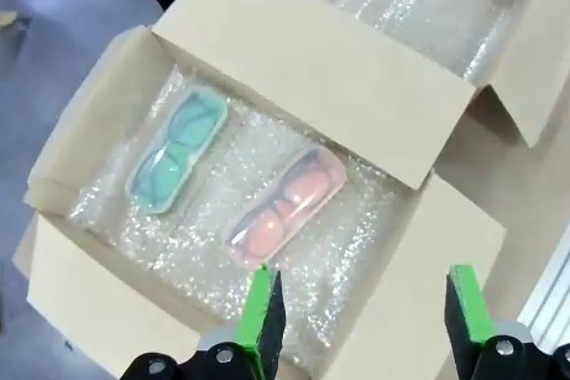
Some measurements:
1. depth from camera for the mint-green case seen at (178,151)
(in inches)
20.8
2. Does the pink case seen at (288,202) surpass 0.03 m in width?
Yes.
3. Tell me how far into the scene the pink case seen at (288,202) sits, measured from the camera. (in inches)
20.6
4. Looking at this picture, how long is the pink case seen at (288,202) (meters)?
0.161
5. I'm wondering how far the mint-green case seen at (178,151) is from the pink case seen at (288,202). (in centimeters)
15.3
